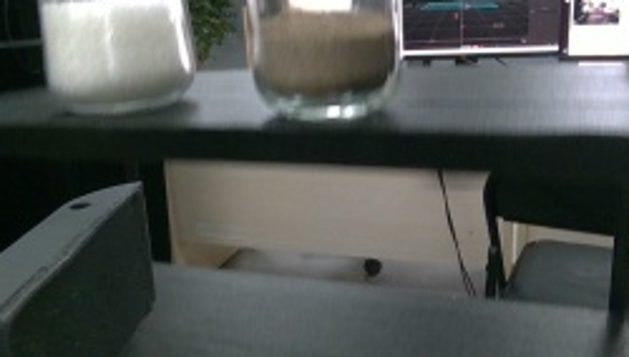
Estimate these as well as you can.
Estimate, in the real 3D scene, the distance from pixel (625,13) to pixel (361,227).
Roughly 37.9 in.
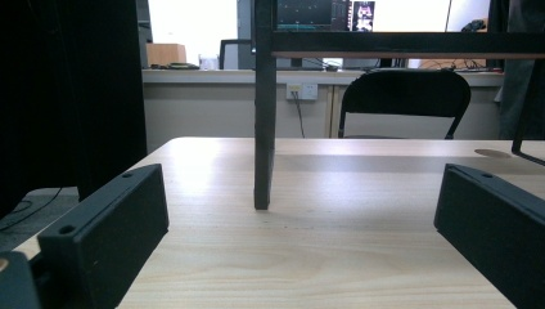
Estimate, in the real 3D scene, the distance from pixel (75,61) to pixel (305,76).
Roughly 40.1 in.
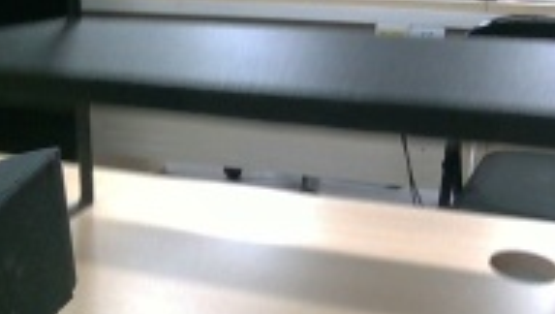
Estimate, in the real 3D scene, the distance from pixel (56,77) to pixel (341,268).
Roughly 8.6 in.
